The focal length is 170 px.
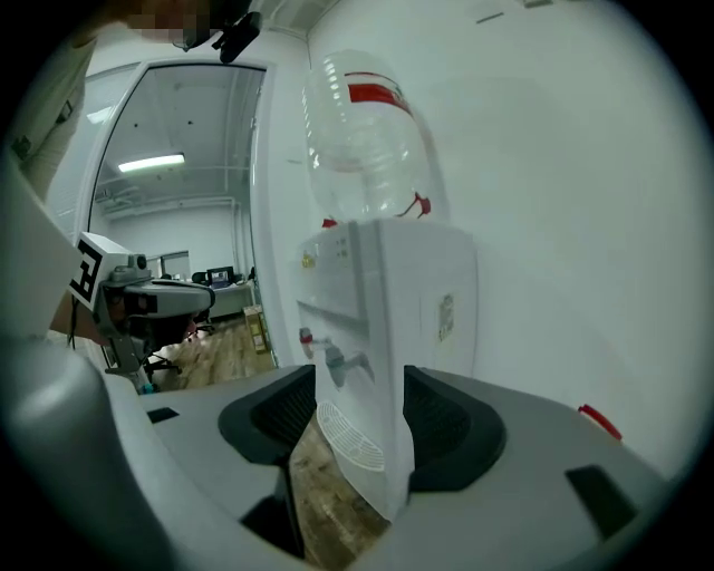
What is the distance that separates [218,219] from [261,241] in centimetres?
400.5

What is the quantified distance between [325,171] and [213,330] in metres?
3.649

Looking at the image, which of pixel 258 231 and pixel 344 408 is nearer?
pixel 344 408

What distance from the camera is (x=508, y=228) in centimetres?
25.2

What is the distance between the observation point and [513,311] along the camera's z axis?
0.865 ft

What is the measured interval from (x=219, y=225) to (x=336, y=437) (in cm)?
467.8

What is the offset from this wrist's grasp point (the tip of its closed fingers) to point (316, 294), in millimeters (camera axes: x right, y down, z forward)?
(-58, -39, 147)

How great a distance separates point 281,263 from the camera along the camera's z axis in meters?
0.774

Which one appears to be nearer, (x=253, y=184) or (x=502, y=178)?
(x=502, y=178)

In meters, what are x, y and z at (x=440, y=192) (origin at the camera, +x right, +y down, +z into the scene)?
(0.187, -0.216, 0.340)

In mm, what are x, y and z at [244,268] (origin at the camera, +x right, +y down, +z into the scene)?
(-2749, -423, 3622)

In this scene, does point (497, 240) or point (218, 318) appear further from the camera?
point (218, 318)

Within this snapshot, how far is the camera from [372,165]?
0.272 meters

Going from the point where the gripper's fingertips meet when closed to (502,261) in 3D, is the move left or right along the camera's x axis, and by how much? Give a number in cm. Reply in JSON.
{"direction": "right", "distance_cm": 28.7}

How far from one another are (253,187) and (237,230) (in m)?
3.787

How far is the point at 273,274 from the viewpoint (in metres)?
0.756

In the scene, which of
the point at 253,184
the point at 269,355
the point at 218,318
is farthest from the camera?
the point at 218,318

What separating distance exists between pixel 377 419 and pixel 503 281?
13.53 inches

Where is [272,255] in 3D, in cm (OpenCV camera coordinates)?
(-41.0, -14.2, 74.8)

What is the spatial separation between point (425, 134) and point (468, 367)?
22.14 inches

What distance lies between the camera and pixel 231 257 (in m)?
3.416

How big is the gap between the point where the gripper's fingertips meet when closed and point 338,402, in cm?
33.4

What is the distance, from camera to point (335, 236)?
7.35 inches

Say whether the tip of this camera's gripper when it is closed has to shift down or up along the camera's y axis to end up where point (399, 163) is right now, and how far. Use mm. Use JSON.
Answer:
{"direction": "up", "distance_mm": 275}

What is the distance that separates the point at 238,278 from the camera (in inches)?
133.55

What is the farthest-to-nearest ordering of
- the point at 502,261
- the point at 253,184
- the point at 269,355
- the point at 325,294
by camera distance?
the point at 269,355 → the point at 253,184 → the point at 502,261 → the point at 325,294

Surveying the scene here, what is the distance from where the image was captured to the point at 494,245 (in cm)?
27.8
